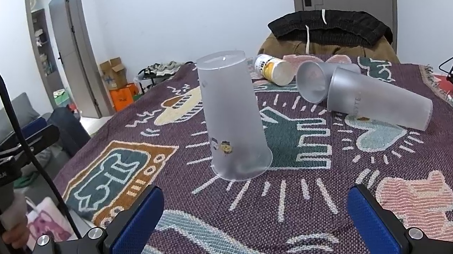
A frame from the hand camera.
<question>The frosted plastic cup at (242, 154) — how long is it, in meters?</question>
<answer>Roughly 0.165m at its longest.</answer>
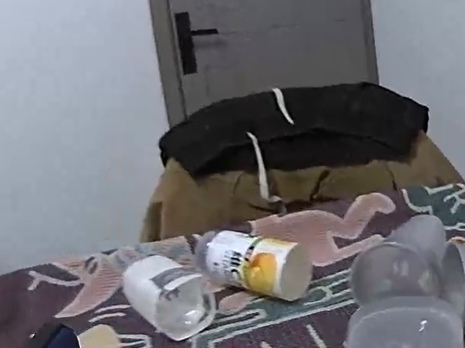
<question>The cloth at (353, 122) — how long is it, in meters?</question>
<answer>Roughly 0.485m at its longest.</answer>
